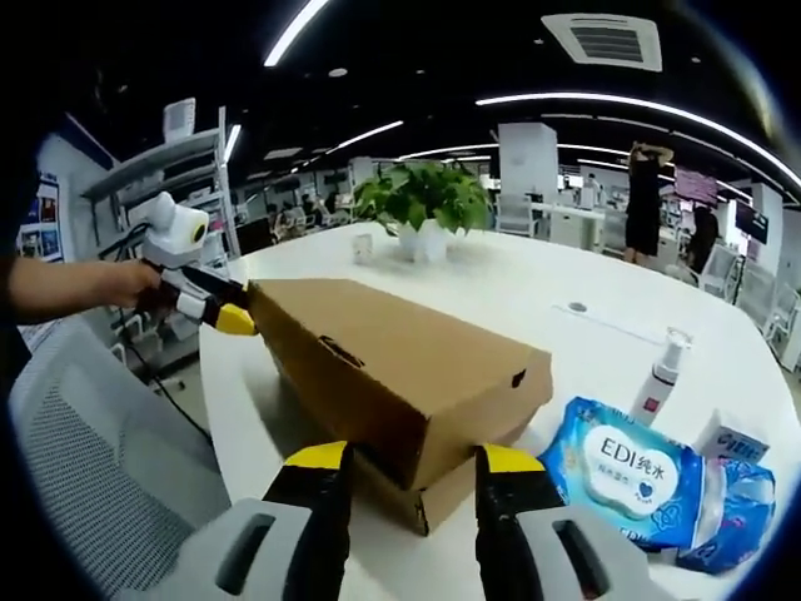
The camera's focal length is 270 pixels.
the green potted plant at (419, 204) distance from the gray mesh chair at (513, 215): 115 inches
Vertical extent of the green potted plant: 10 inches
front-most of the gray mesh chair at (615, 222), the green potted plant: The green potted plant
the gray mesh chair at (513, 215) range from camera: 118 inches
